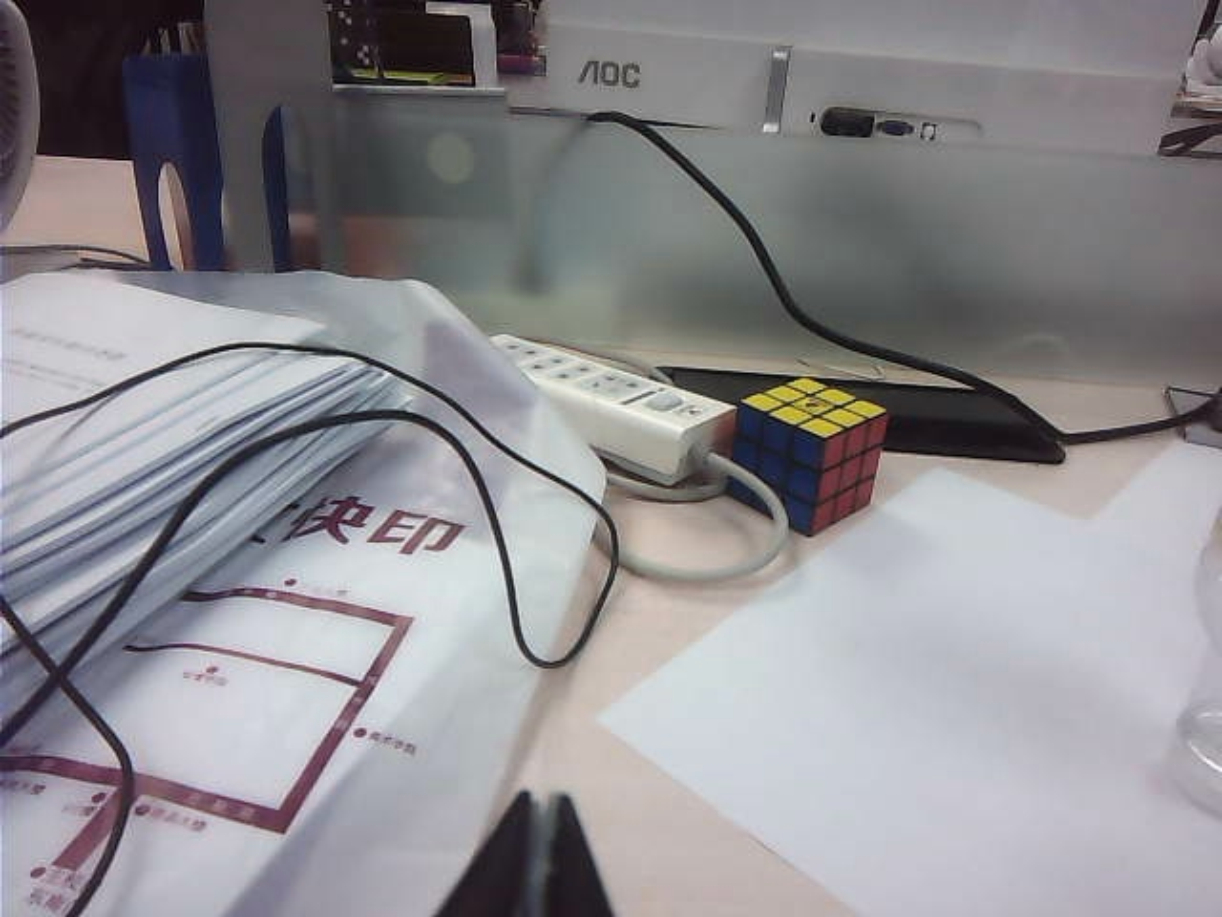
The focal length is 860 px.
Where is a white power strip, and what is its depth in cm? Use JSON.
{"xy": [655, 428], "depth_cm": 46.0}
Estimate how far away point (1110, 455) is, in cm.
55.2
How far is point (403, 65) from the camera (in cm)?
84.7
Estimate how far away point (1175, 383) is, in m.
0.66
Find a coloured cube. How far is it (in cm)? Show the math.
Position in the image: (808, 438)
Endpoints: (736, 440), (876, 471)
Size in the image = √((876 − 736)² + (471 − 440)²) = 143 px
Actual size ≈ 7.6 cm
Depth = focal length × actual size ÷ size in the image = 860 × 7.6 ÷ 143 = 45.7 cm
